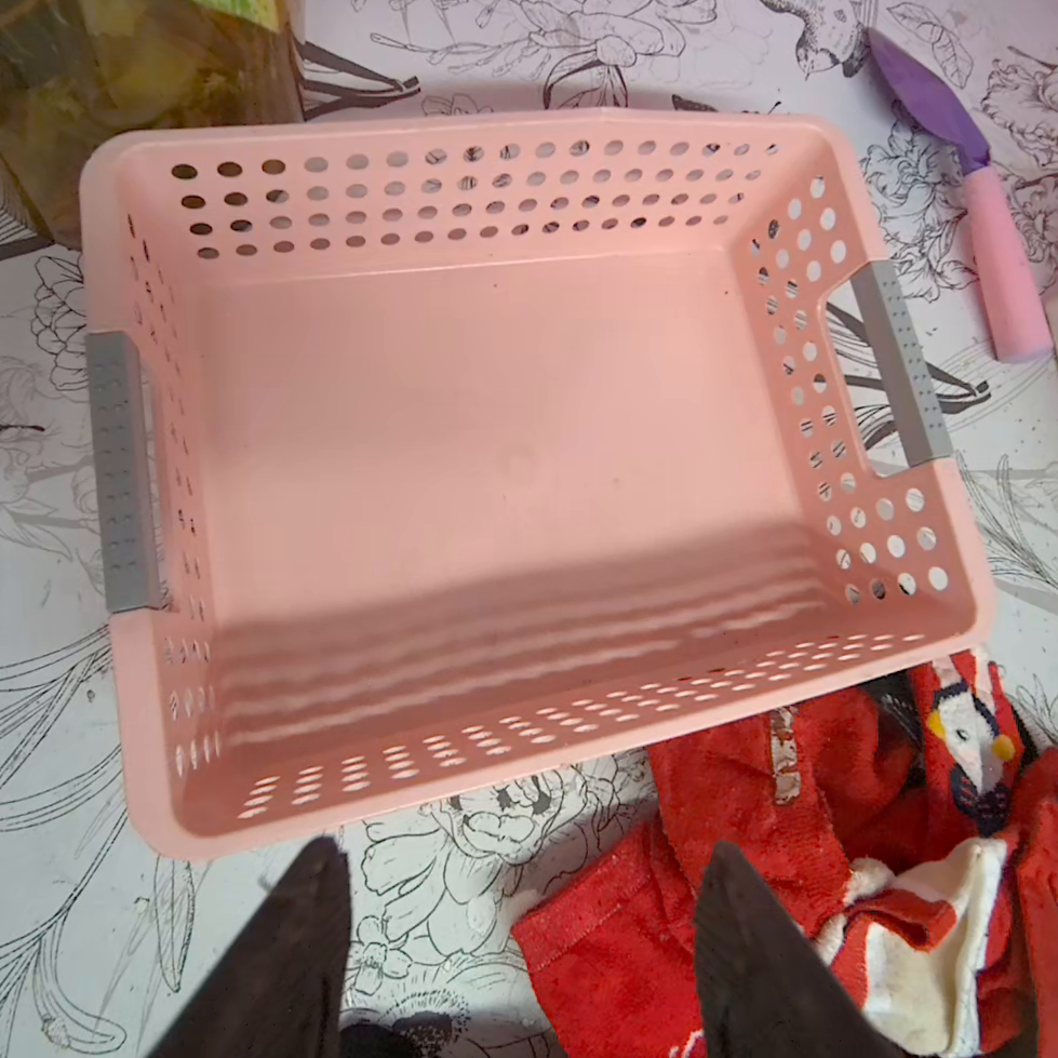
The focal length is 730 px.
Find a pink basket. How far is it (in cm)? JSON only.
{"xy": [480, 451], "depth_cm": 31.9}
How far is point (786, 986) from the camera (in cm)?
6.7
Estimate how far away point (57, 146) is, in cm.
24.9
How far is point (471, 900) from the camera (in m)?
0.281
